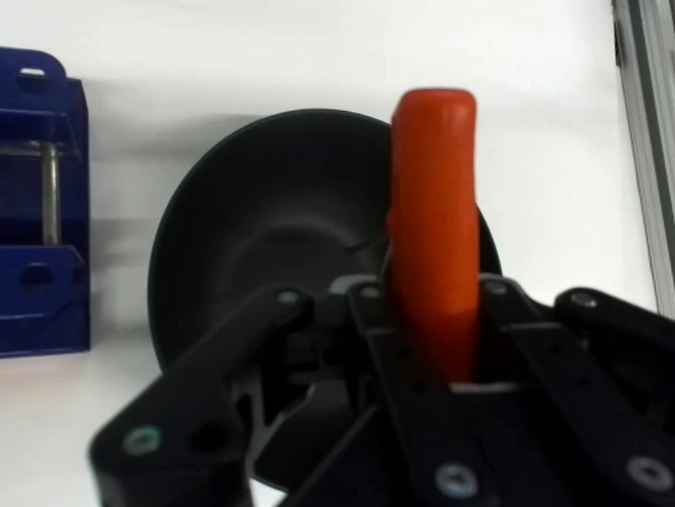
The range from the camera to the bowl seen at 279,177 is 11 inches.
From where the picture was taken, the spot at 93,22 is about 11 inches away.
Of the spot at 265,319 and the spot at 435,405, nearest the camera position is the spot at 435,405.
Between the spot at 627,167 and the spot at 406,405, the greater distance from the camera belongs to the spot at 627,167.
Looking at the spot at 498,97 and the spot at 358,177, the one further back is the spot at 498,97.
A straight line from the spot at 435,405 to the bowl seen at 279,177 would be 8 inches long.
